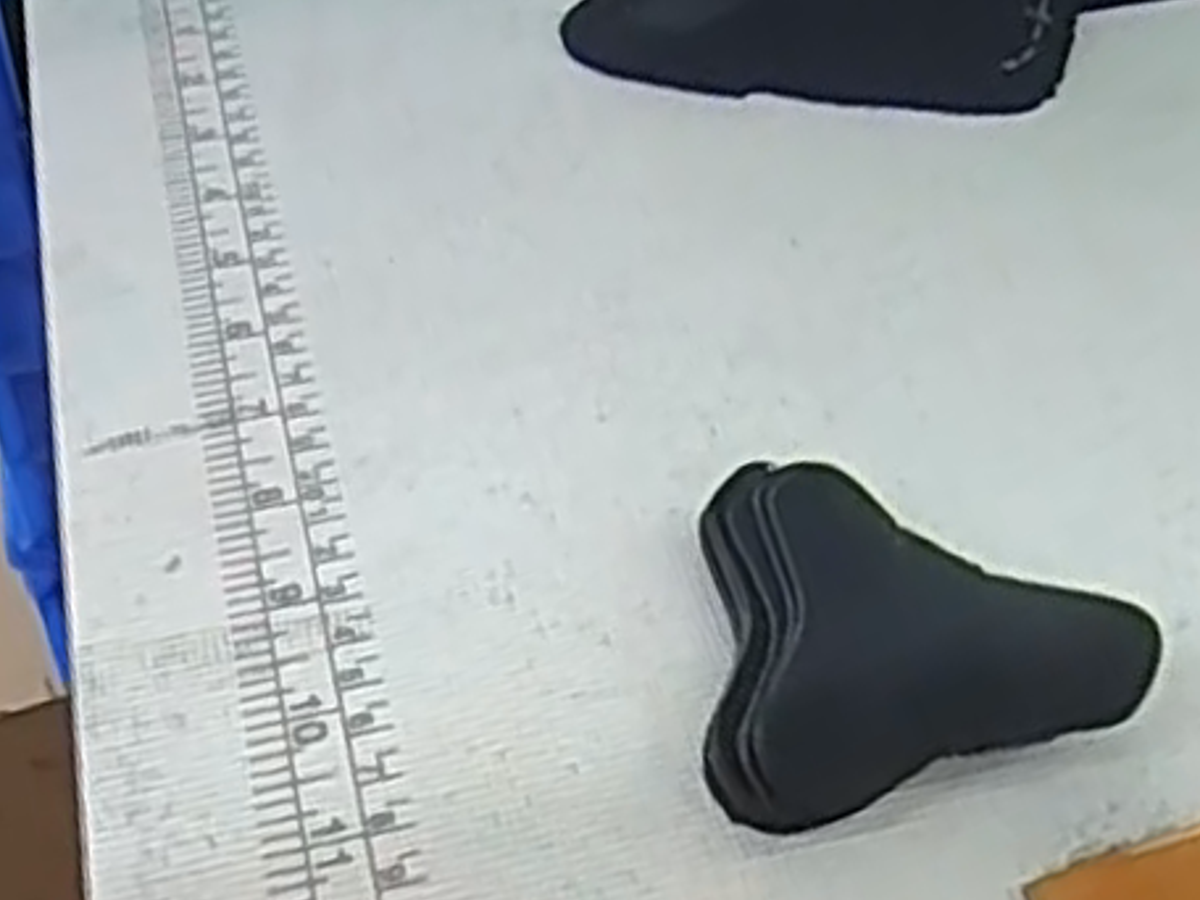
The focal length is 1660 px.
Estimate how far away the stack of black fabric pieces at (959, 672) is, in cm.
30.0
